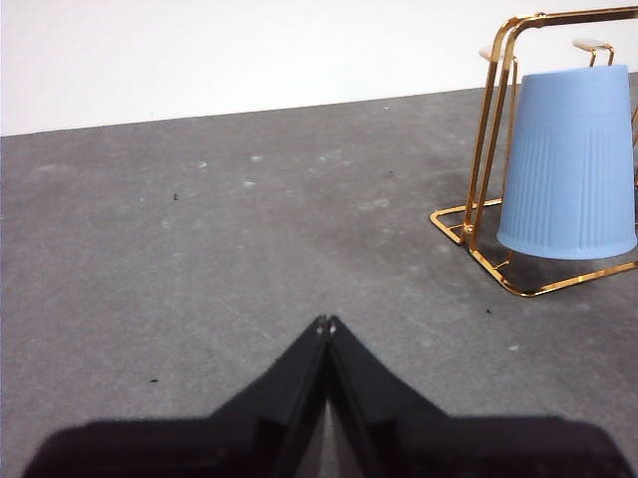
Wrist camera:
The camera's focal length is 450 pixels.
<question>What's nearer the camera in this picture, the spot at pixel 430,393 or the spot at pixel 23,109? Reply in plain English.</question>
<answer>The spot at pixel 430,393, by the look of it.</answer>
<question>At what distance from the camera does the spot at pixel 495,310 appear? Reply in plain English.</question>
<answer>Roughly 30.7 centimetres from the viewpoint.</answer>
<question>what is distance of the spot at pixel 198,168 to the camera
Reply in plain English.</question>
<answer>Somewhere near 51.0 centimetres.</answer>
<question>How far is the spot at pixel 452,255 from me, looking through this camera? Reply in plain English.</question>
<answer>36.0 centimetres, roughly.</answer>
<question>Figure out whether the spot at pixel 458,350 or the spot at pixel 85,286 is nearer the camera. Reply in plain English.</question>
<answer>The spot at pixel 458,350 is closer.</answer>
